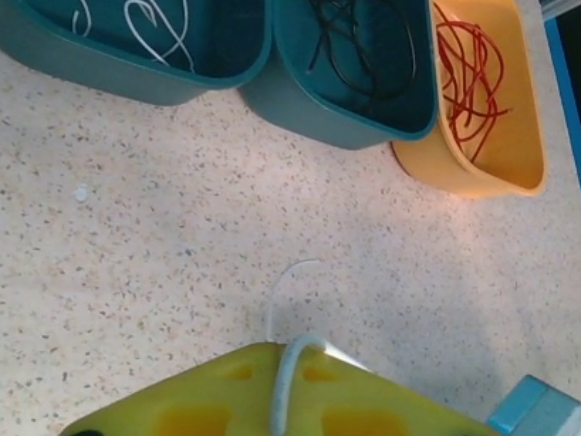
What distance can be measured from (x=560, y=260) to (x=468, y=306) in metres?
0.202

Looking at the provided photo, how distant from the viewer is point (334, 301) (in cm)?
40.5

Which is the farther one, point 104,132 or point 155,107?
point 155,107

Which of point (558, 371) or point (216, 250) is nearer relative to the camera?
point (216, 250)

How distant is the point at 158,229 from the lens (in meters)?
0.326

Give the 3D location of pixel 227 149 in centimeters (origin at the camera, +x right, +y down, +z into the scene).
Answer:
(-4.2, -4.6, 37.1)

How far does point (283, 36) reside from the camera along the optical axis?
1.394 ft

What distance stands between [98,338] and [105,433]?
0.796 feet

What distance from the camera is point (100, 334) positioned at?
0.958 feet

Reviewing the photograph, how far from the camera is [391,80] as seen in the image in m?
0.461

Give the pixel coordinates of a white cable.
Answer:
(300, 342)

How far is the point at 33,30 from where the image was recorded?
0.241 m

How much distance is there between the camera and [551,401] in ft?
0.723

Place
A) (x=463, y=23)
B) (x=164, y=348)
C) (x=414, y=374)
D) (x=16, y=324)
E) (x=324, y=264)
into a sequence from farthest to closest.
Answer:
(x=463, y=23)
(x=414, y=374)
(x=324, y=264)
(x=164, y=348)
(x=16, y=324)

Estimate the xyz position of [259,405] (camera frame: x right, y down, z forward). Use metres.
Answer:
(-0.004, 0.024, 0.072)

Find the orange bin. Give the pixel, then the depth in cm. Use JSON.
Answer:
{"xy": [453, 165], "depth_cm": 44.5}

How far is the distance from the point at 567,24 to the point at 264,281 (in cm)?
71.9

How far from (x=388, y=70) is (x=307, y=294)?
207 mm

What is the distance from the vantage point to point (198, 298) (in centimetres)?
33.4
